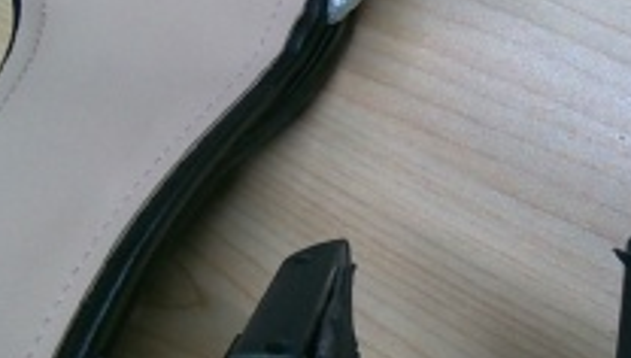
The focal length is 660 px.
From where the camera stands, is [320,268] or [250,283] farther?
[250,283]

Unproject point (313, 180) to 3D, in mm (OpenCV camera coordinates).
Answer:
(0, 1, 152)

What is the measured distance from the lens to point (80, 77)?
0.475 ft

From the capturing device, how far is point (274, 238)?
0.495 ft

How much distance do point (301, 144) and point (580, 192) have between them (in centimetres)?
6.4

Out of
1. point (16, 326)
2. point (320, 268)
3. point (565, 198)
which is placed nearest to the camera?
point (320, 268)

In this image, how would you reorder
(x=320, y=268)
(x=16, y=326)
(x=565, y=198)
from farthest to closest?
(x=565, y=198) > (x=16, y=326) > (x=320, y=268)

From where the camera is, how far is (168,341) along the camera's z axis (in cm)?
15.0

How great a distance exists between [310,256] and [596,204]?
0.072m

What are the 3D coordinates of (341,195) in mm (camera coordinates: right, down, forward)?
(6, 4, 150)

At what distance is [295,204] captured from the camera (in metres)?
0.152

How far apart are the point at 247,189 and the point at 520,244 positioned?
0.063 meters

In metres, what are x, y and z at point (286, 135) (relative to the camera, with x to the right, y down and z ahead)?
(-0.006, -0.010, 0.157)

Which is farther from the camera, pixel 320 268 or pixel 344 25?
pixel 344 25

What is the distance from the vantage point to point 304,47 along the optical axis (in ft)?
0.474

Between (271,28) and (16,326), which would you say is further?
(271,28)

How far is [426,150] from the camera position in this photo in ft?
0.483

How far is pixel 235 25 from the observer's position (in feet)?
0.485

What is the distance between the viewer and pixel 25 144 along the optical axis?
0.442ft

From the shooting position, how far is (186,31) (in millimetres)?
149

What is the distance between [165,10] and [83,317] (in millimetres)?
70

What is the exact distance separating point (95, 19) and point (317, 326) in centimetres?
10.4

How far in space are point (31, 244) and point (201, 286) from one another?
0.040 meters
